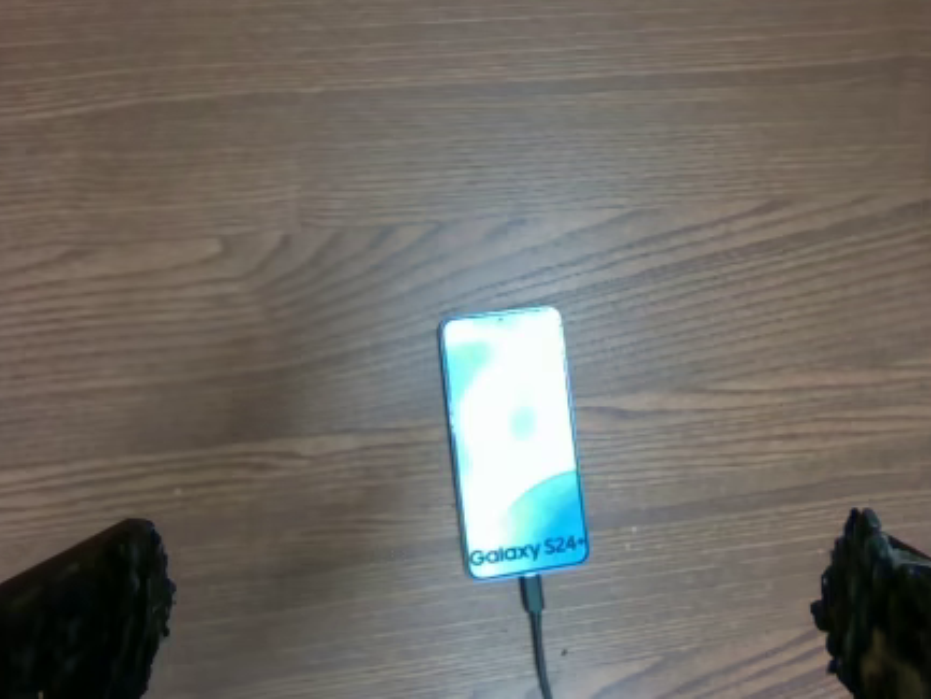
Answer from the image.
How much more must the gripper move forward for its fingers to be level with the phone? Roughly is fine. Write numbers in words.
two hundred eighty-eight millimetres

